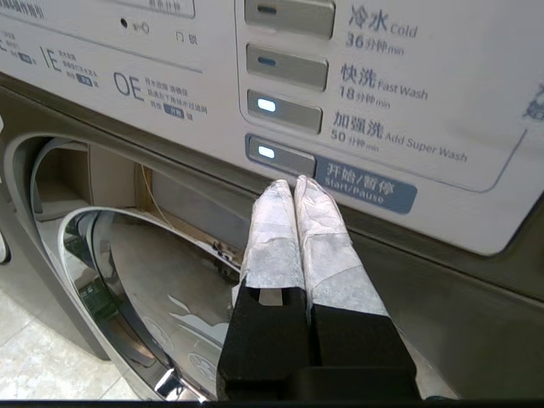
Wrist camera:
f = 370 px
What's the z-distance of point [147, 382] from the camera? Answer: roughly 0.571 metres
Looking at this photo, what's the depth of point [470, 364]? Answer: roughly 0.170 metres
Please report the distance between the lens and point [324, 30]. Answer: roughly 0.104 metres
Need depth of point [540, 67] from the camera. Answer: roughly 0.087 metres
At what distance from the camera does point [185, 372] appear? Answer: roughly 0.509 metres
